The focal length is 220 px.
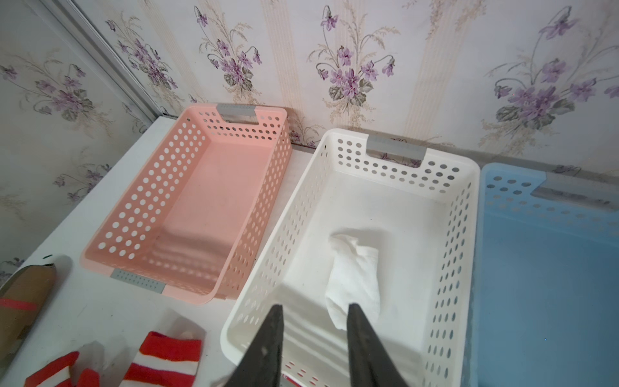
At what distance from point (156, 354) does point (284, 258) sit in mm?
190

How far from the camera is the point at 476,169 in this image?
0.882 feet

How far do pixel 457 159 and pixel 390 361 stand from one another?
0.932 feet

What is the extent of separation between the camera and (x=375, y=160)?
340 millimetres

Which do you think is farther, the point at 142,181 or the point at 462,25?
the point at 142,181

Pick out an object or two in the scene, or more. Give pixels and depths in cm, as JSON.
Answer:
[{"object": "white sock", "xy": [355, 278], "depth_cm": 26.6}]

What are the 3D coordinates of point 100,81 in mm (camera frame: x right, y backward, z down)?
(-475, -487, -233)

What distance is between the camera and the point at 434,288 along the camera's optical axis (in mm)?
277

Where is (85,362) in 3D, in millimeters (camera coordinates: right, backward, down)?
(-312, -299, 219)

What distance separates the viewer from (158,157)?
370 mm

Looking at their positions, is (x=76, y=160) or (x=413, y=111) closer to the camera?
(x=413, y=111)

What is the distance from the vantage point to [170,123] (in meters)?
0.537

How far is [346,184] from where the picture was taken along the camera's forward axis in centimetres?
37.7

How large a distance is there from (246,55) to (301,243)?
0.301m

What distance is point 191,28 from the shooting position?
360mm

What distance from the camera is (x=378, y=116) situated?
0.356 metres

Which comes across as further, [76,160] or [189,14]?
[76,160]

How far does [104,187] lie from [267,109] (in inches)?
15.42
